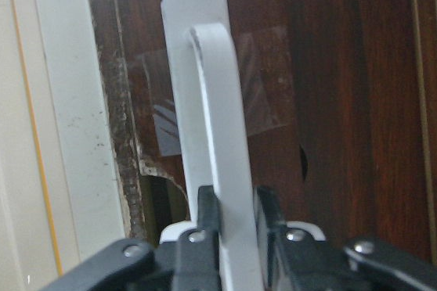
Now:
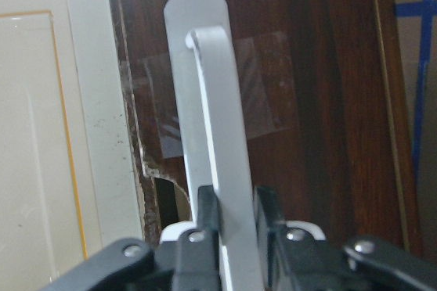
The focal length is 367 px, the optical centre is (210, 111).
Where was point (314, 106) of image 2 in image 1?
[334, 101]
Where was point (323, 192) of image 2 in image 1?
[341, 201]
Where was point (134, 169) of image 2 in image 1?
[117, 177]
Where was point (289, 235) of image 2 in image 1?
on the gripper
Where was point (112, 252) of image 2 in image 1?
on the gripper
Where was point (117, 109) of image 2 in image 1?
[96, 104]
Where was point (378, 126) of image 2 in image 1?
[409, 124]
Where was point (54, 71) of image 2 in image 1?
[17, 58]
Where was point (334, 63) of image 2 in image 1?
[359, 49]
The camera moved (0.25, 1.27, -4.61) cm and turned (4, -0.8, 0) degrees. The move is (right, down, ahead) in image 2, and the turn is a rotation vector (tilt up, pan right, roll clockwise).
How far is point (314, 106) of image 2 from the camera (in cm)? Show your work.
Match in image 1: (334, 101)
Lens distortion: small
Without the rotation = (334, 101) rotated by (-4, 0.8, 0) degrees = (340, 127)
Disparity in x = 340 - 314 = 26 px
Pixels from centre = 340 - 210 = 130 px
Depth = (focal length * move right - pixels from centre * move ahead) / disparity = (367 * 0.25 - 130 * (-4.61)) / 26 = (91.75 - (-599.3)) / 26 = 691.05 / 26 = 26.6 cm
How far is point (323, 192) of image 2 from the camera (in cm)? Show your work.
Match in image 1: (341, 201)
Lens distortion: small
Without the rotation = (341, 201) rotated by (-4, 0.8, 0) degrees = (349, 229)
Disparity in y = 229 - 192 = 37 px
Pixels from centre = 229 - 111 = 118 px
Depth = (focal length * move down - pixels from centre * move ahead) / disparity = (367 * 1.27 - 118 * (-4.61)) / 37 = (466.09 - (-543.98)) / 37 = 1010.07 / 37 = 27.3 cm
